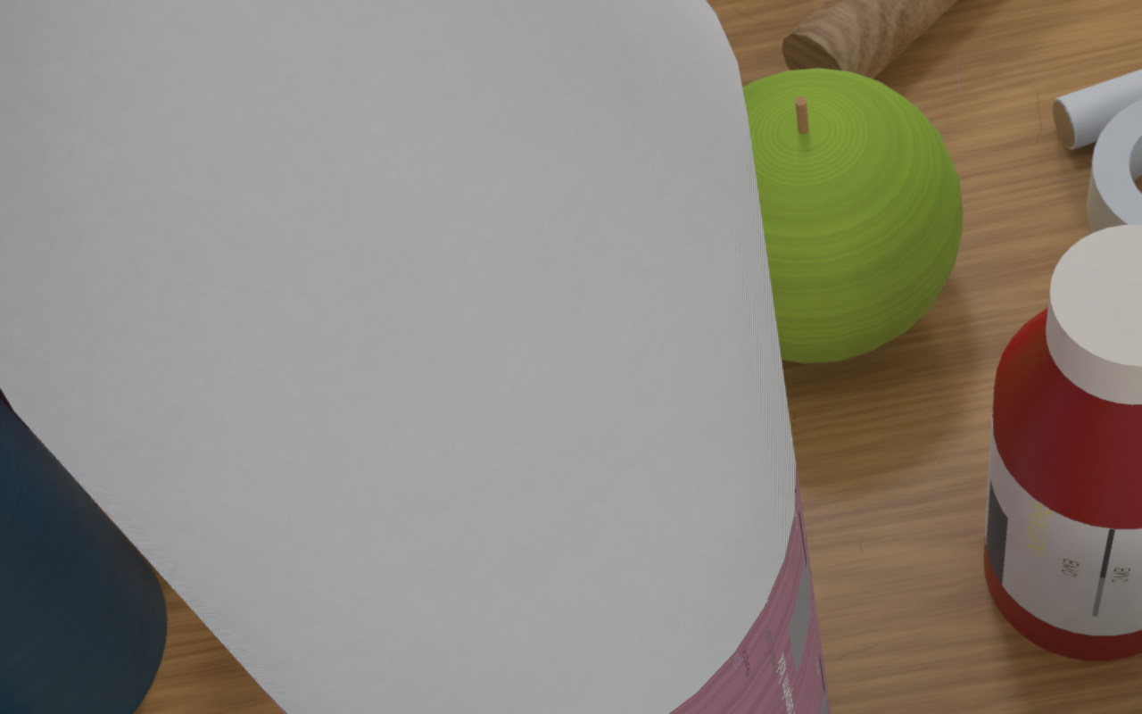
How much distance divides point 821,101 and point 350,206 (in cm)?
26.2

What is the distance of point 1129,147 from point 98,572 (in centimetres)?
27.2

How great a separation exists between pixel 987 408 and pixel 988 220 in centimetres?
5.7

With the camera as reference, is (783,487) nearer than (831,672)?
Yes

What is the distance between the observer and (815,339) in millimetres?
397

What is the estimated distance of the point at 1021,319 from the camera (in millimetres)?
429

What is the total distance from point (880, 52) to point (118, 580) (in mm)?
242

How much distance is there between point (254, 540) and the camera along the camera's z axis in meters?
0.168

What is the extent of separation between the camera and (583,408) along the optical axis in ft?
0.535

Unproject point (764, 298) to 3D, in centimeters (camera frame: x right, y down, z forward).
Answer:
(2.2, -0.7, 19.6)

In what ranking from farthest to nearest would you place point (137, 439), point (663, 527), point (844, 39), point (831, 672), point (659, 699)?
point (844, 39), point (831, 672), point (659, 699), point (663, 527), point (137, 439)

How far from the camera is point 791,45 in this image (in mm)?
467

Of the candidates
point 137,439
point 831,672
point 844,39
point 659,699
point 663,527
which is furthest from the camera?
point 844,39

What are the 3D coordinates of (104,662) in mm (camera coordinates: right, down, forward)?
(-109, 71, 396)

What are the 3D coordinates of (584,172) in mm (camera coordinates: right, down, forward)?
(1, -17, 158)

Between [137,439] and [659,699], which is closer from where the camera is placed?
[137,439]

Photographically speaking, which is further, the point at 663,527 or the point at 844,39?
the point at 844,39

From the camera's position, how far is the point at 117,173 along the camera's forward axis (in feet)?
0.484

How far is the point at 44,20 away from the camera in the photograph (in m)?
0.143

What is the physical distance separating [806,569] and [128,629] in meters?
0.202

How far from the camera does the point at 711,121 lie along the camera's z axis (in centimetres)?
17.3

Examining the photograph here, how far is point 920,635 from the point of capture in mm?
390

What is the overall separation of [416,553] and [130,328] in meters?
0.036
